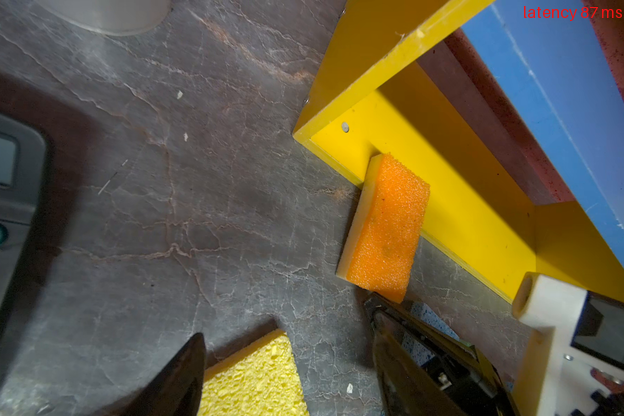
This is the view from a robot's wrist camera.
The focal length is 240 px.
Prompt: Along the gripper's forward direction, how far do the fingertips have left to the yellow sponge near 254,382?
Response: 1.1 inches

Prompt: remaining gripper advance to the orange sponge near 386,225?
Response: 4.9 inches

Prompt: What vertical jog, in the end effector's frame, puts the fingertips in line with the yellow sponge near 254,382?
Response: 2.9 inches down

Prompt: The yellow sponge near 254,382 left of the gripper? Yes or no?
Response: yes

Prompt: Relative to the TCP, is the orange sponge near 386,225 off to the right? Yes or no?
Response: yes

